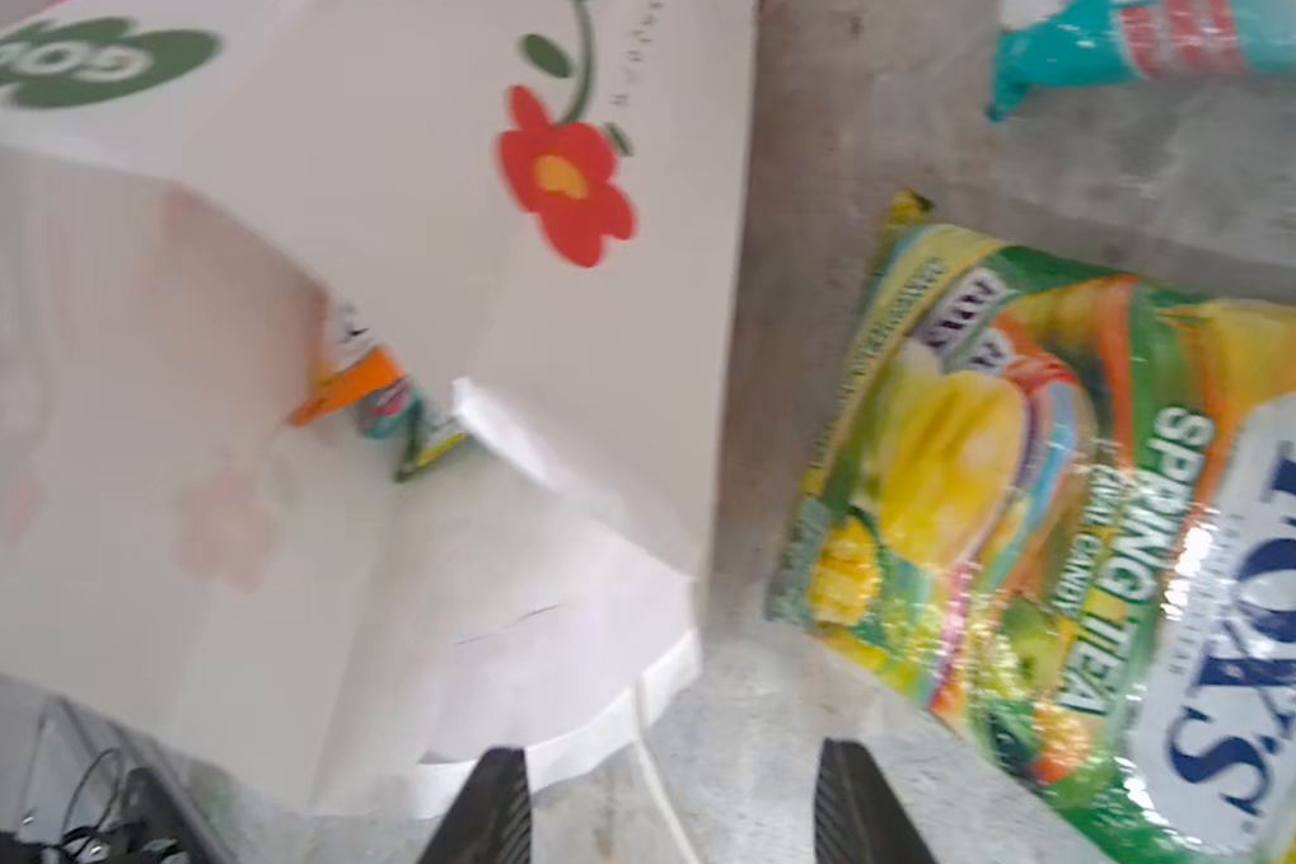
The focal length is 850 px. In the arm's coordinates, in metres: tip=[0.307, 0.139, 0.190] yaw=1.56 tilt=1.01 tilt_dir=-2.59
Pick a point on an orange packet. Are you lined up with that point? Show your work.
Orange packet: pixel (363, 388)
Where the gripper would land, going straight down: (1069, 703)
Offset right in the image ≈ -0.233 m
Offset up in the image ≈ 0.100 m
Image right, in the arm's axes = (cos(yaw), sin(yaw)) = (cos(1.56), sin(1.56)) = (0.011, 1.000)
Image up, in the arm's axes = (-sin(yaw), cos(yaw)) = (-1.000, 0.011)
Move = offset right × image right + offset up × image up = -0.233 × (0.011, 1.000) + 0.100 × (-1.000, 0.011) = (-0.103, -0.232) m
New position = tip + move = (0.307, 0.139) + (-0.103, -0.232) = (0.204, -0.093) m
Distance to move = √((-0.103)² + (-0.232)²) = 0.254 m
Lined up (within 0.02 m)? 0.254 ≥ 0.02, so no
